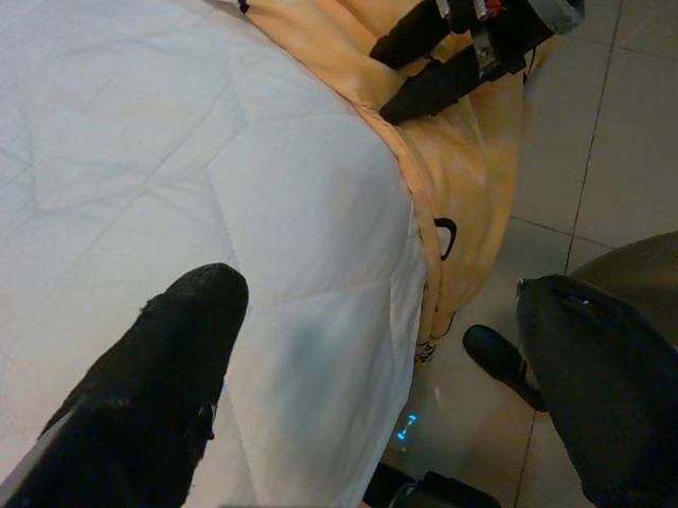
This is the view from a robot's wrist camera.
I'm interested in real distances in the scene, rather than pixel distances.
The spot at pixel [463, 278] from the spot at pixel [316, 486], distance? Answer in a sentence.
In the real scene, the spot at pixel [463, 278] and the spot at pixel [316, 486] are separated by 202 millimetres, point to point.
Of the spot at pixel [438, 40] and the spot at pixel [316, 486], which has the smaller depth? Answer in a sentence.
Depth-wise, of the spot at pixel [438, 40] and the spot at pixel [316, 486], the nearer is the spot at pixel [316, 486].
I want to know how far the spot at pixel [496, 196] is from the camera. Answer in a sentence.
Relative to the camera, the spot at pixel [496, 196] sits at a depth of 339 millimetres.
